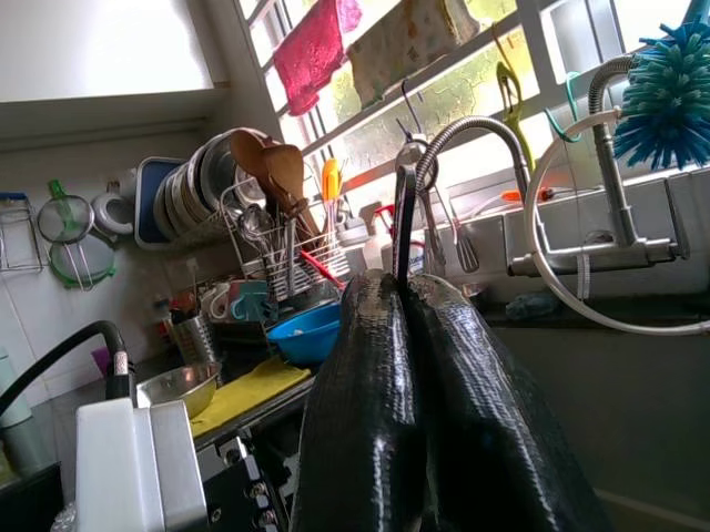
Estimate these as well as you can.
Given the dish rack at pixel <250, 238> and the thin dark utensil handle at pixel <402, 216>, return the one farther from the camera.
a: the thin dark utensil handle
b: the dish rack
b
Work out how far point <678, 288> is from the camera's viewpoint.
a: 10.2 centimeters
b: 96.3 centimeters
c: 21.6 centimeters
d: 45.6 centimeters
d
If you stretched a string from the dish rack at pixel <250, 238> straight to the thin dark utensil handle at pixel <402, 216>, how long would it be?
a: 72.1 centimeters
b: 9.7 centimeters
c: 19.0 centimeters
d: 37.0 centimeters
a
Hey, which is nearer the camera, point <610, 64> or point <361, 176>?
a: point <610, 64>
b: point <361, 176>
a
